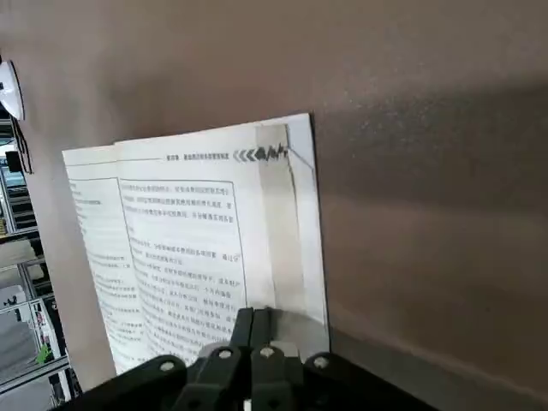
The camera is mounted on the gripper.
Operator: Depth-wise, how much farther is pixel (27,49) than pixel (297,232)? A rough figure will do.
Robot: Pixel (27,49) sits 43 cm further back.
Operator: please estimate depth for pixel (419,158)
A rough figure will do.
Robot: It's roughly 9 cm from the lens.
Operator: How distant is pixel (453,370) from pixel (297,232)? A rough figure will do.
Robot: Straight line: 7 cm.
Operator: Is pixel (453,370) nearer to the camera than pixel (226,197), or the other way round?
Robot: Closer: pixel (453,370)
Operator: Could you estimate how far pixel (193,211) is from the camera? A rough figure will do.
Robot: Close to 18 cm.
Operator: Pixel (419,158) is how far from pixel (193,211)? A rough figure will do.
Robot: That's roughly 12 cm.
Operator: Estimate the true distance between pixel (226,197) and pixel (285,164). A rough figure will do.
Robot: Around 4 cm, point to point.
